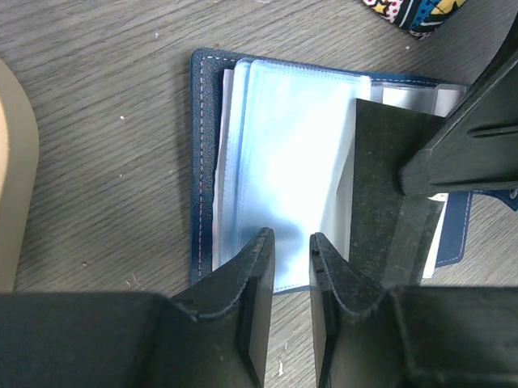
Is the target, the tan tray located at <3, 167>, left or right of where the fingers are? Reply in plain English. Relative to the gripper, the tan tray located at <3, 167> is on the left.
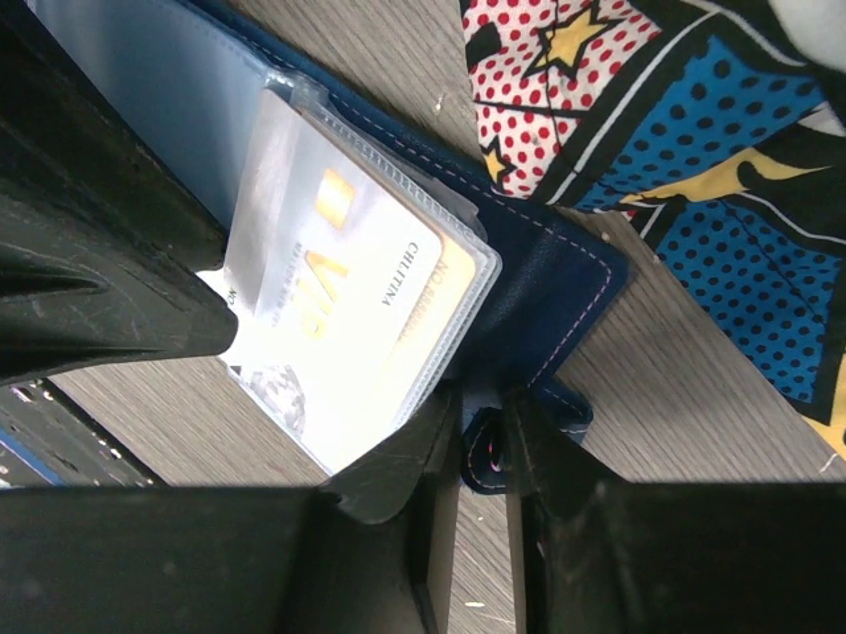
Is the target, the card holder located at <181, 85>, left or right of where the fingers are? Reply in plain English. Relative to the gripper, the card holder located at <181, 85> is on the left.
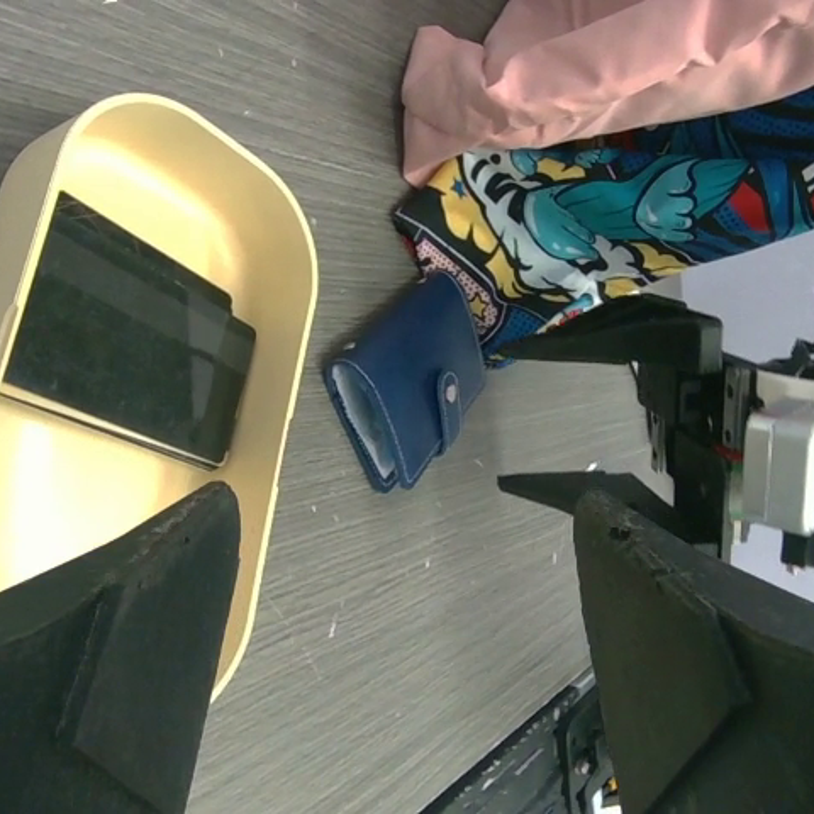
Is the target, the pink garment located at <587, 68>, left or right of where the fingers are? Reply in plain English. Relative to the gripper, the pink garment located at <587, 68> is on the right.
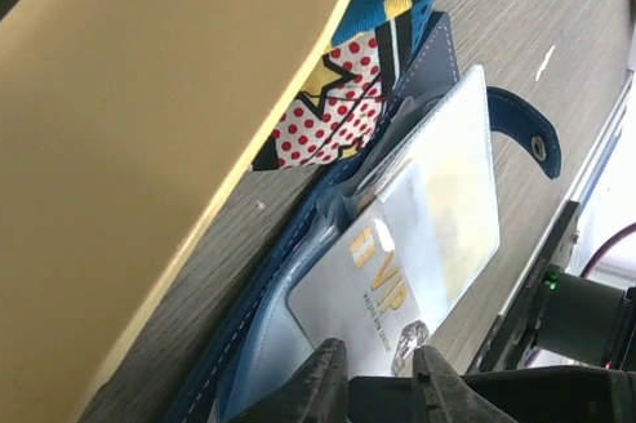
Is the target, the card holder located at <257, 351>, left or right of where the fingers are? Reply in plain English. Relative to the gripper, the card holder located at <257, 351> is on the left.
